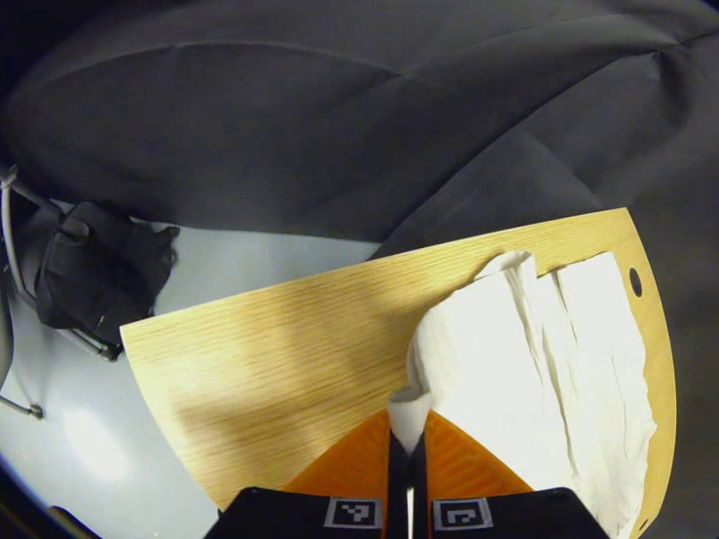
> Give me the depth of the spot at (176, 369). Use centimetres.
14.8 centimeters.
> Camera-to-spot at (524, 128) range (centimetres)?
Roughly 47.6 centimeters.
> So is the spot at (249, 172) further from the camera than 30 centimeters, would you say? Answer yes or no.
yes
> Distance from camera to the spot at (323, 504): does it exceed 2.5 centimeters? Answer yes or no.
yes
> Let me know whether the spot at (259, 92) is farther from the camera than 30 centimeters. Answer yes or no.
yes
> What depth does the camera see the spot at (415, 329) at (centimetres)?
It's roughly 20.0 centimeters from the lens.
